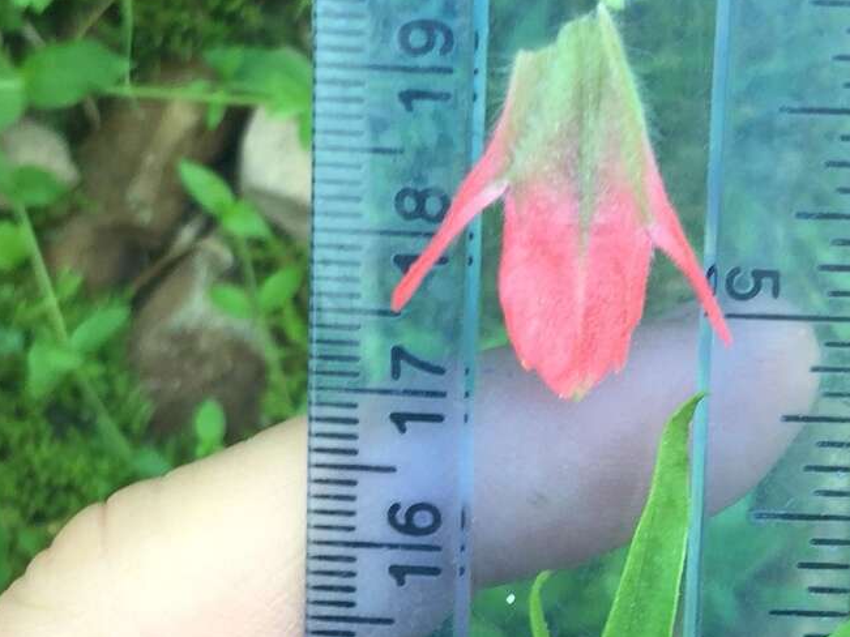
length (the red bract at (x=572, y=209)) (cm) ... 2.5
camera-to-red bract at (x=572, y=209) distance (cm) ... 20.2
